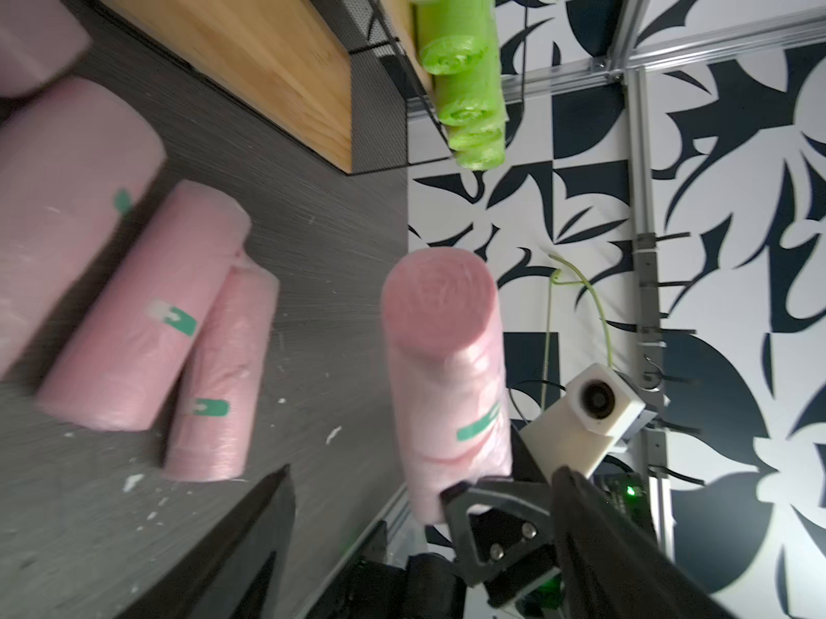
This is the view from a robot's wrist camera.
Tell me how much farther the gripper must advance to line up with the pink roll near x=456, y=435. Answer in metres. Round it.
About 0.04 metres
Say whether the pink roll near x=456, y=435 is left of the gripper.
No
